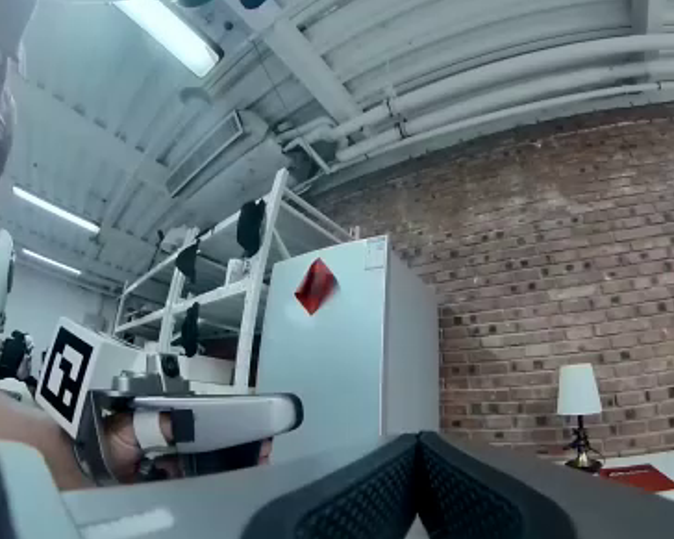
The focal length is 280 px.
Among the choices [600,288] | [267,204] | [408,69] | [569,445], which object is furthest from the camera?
[408,69]

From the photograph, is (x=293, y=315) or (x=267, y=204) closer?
(x=293, y=315)

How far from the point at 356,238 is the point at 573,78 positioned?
152.9 cm

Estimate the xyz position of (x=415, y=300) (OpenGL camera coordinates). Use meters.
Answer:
(0.287, -0.115, -1.003)

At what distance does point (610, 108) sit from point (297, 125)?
2.19 m

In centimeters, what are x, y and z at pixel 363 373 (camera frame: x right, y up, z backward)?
(6.5, -28.4, -74.2)

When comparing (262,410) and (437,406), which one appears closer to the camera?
(262,410)

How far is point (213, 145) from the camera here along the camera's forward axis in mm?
2180

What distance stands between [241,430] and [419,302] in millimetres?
948

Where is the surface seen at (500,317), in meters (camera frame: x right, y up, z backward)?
(0.719, -0.208, -1.082)

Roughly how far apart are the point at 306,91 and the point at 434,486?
2.34 m

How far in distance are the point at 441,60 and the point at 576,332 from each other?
176.4 centimetres

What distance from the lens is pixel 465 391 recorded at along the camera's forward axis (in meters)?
1.06

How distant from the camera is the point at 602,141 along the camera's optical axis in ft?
3.31

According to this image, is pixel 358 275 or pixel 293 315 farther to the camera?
pixel 293 315

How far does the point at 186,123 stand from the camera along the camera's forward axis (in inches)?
90.57

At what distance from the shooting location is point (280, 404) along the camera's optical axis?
17.3cm

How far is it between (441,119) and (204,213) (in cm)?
245.5

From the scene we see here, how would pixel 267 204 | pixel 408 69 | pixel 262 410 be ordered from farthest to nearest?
1. pixel 408 69
2. pixel 267 204
3. pixel 262 410

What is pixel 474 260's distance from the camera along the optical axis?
4.159ft

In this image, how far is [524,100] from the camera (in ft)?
4.01

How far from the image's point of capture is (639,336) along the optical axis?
25.73 inches

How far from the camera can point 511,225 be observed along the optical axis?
120.4cm
